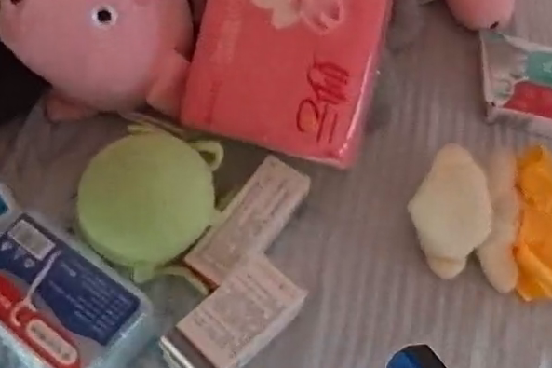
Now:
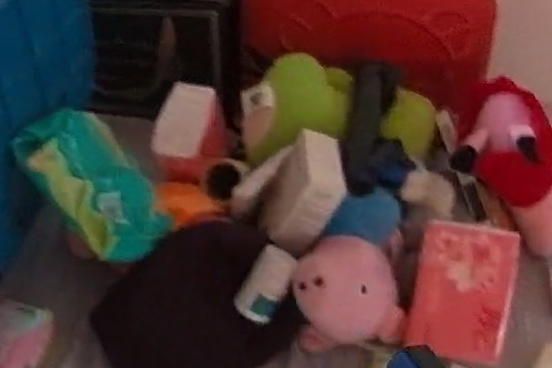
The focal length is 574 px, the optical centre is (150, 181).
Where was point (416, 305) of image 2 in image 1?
[200, 47]
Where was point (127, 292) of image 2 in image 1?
out of view
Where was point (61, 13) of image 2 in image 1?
out of view
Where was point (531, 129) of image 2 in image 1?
out of view
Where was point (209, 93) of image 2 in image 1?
out of view
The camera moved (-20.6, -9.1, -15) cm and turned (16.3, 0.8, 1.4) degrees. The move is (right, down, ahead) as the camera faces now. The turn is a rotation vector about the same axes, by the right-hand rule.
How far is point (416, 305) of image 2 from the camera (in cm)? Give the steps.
Match in image 1: (200, 47)
Lens distortion: too large to triangulate
Estimated depth ≈ 44.3 cm
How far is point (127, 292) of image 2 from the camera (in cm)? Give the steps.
Match in image 1: out of view, so can't triangulate
Estimated depth ≈ 49.7 cm
